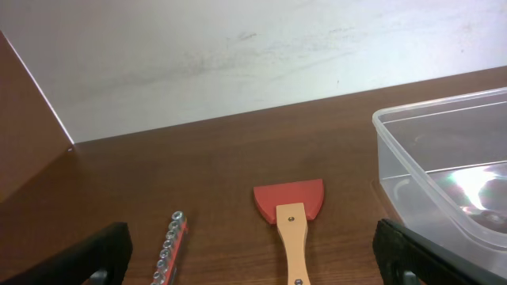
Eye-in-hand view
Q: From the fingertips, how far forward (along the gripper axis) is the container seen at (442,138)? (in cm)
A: 20.8 cm
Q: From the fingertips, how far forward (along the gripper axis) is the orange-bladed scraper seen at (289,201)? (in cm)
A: 19.3 cm
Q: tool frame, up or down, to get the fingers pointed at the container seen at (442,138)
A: down
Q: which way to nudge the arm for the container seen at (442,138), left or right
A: right
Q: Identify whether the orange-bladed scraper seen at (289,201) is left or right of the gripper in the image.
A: right
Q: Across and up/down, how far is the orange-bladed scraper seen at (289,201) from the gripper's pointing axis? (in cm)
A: right by 4.5 cm; down by 14.0 cm
